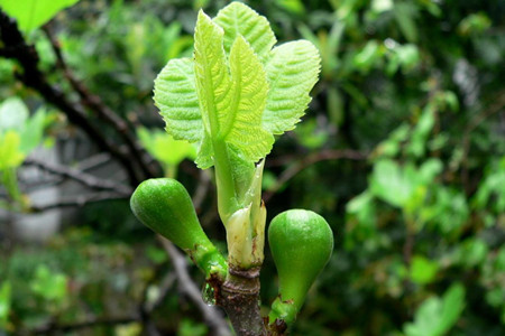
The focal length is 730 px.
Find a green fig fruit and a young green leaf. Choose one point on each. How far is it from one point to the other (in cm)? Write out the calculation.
Green fig fruit: pixel (297, 258), depth: about 19.9 cm
Young green leaf: pixel (211, 75), depth: about 18.8 cm
Gap across the image: about 5.4 cm
Depth gap = 19.9 - 18.8 = 1.1 cm
Straight-line distance = sqrt(gap across the image^2 + depth gap^2) = sqrt(5.4^2 + 1.1^2) = 5.5 cm
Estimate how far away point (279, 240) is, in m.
0.200
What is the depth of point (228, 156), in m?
0.197
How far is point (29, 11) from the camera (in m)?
0.282
